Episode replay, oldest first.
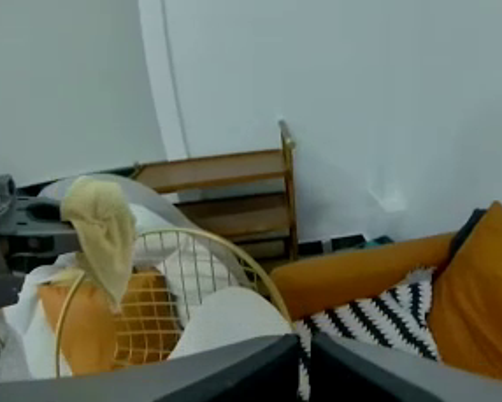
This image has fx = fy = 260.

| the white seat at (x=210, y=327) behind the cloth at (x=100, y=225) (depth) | 219 millimetres |
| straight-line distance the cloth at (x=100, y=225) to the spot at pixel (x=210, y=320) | 334 millimetres |
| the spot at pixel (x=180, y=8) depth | 977 millimetres |
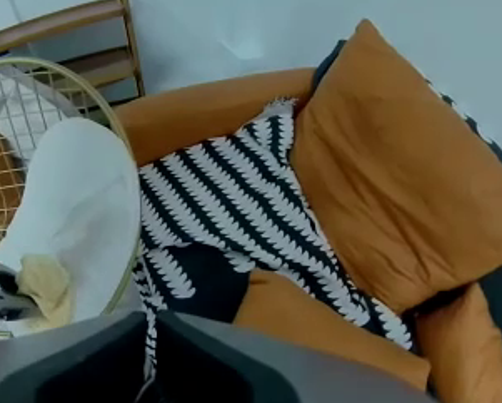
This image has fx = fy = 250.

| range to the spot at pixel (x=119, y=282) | 316 millimetres |
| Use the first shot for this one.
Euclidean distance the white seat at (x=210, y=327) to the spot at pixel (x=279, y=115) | 969 millimetres |
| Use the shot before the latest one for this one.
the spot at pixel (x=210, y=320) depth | 548 millimetres |
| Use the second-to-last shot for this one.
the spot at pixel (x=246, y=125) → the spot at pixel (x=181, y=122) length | 302 millimetres |
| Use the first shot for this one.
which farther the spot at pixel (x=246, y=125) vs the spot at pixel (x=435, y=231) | the spot at pixel (x=246, y=125) |
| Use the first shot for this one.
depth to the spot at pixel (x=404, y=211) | 1156 millimetres |
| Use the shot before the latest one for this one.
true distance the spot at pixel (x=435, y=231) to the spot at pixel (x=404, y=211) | 254 millimetres |
